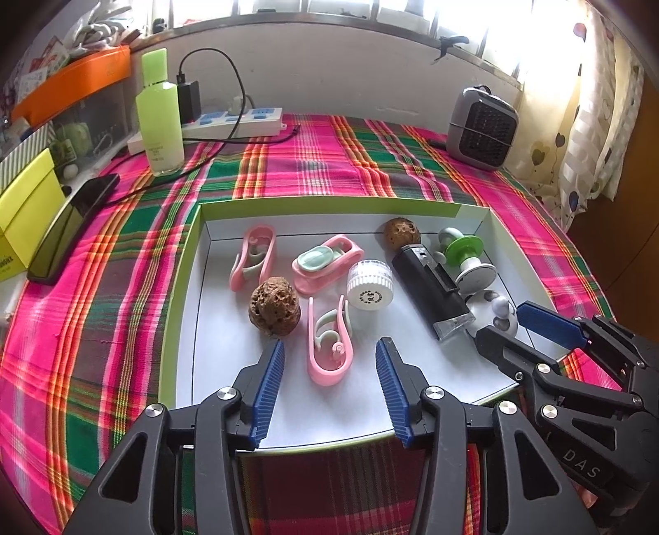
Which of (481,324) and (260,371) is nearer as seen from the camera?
(260,371)

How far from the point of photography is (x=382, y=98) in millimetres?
448

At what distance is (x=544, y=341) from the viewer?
138 millimetres

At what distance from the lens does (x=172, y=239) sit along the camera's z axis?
17.4 cm

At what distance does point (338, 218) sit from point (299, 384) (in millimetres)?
117

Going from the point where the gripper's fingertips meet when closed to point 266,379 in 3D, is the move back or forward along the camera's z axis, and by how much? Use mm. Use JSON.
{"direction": "back", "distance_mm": 43}

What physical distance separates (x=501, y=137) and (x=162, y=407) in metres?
0.49

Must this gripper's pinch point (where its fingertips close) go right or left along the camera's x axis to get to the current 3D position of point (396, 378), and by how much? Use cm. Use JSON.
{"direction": "right", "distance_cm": 2.5}

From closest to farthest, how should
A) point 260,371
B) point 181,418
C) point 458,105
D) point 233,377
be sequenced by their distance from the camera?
point 181,418, point 260,371, point 233,377, point 458,105

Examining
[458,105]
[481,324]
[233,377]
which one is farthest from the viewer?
[458,105]

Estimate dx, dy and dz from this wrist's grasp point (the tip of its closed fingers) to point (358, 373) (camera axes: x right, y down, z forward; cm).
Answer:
(1.6, 1.6, 0.1)

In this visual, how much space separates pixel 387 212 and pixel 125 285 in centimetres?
20.7

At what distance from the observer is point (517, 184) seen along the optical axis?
35.8 centimetres

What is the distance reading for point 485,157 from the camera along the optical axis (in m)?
0.32

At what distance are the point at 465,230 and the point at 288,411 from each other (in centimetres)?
20.8

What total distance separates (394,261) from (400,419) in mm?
116

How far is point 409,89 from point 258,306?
576mm

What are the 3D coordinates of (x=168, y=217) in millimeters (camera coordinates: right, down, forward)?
(-145, -57, 190)

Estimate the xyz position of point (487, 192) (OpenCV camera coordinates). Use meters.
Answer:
(0.224, -0.124, 0.295)

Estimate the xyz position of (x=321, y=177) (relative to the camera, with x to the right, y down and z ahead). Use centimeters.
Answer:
(-0.9, -10.5, 24.6)

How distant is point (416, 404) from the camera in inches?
2.84

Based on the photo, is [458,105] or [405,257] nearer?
[405,257]

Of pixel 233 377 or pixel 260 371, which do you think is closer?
pixel 260 371

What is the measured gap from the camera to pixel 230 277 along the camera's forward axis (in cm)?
14.3

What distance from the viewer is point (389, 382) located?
94 millimetres

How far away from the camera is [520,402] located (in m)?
0.12

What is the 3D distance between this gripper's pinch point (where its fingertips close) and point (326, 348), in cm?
0.5
